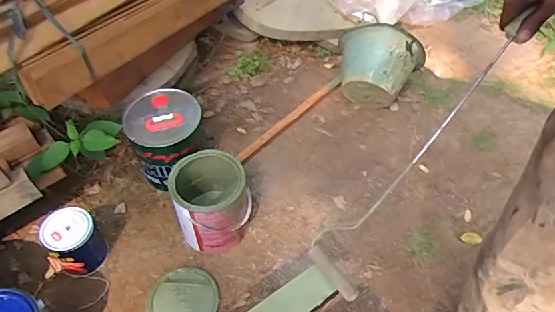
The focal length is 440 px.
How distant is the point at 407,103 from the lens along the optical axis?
53.69 inches

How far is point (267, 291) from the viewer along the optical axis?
101.2cm

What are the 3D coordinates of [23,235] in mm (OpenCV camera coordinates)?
(-629, 195, 1097)

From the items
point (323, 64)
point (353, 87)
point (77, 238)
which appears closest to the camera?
point (77, 238)

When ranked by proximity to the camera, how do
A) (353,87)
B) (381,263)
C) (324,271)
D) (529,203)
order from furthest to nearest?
(353,87), (381,263), (324,271), (529,203)

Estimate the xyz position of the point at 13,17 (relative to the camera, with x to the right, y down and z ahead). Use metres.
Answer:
(-0.558, -0.293, 0.940)

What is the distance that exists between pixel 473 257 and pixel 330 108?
1.855ft

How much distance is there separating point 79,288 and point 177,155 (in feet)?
1.225

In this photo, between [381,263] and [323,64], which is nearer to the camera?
[381,263]

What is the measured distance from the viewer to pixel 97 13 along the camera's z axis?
3.569ft

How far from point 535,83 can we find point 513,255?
1068 millimetres

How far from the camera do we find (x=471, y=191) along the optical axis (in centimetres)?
118.2

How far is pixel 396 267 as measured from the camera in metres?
1.041

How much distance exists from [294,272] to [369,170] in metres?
0.355

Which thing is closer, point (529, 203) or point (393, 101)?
point (529, 203)

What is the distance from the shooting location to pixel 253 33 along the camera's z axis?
145.5cm

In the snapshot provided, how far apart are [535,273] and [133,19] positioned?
930mm

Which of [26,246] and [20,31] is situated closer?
[20,31]

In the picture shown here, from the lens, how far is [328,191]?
45.24 inches

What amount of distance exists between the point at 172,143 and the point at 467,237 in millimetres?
749

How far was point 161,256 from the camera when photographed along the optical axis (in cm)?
106.4

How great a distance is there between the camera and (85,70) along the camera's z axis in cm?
96.9

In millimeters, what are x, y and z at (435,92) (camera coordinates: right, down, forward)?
(499, -201, 1398)
